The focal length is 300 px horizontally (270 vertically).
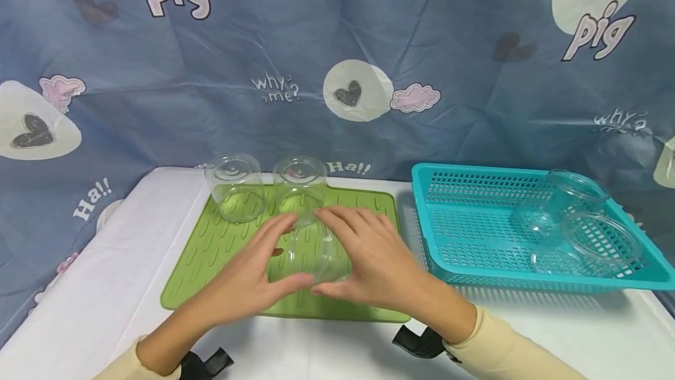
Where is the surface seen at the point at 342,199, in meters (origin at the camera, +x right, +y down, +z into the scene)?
(0.011, 0.023, 0.649)

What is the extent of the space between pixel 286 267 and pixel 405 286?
259mm

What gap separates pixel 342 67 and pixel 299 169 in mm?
206

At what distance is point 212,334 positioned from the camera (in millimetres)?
430

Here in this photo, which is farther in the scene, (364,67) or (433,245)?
(433,245)

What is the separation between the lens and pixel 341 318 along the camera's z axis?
18.43 inches

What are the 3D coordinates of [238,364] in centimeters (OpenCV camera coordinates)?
(-13.6, 26.5, 40.7)

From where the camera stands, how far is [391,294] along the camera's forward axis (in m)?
0.31

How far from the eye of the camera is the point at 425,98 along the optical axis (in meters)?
0.52

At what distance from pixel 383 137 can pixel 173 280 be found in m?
0.47

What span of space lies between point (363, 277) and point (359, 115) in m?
0.35

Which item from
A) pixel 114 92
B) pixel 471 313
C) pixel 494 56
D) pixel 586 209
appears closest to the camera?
pixel 471 313

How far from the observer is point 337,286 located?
1.087 ft

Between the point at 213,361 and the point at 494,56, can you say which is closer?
the point at 213,361

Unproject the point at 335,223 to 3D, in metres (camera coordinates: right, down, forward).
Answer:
(-0.003, 0.040, 0.327)

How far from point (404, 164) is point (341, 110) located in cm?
21.0

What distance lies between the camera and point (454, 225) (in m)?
0.62

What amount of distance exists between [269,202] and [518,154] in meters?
0.53

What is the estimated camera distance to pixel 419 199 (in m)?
0.53

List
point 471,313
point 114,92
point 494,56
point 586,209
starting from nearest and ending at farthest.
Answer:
1. point 471,313
2. point 494,56
3. point 114,92
4. point 586,209

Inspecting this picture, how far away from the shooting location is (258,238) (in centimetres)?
33.4

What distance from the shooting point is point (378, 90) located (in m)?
0.50
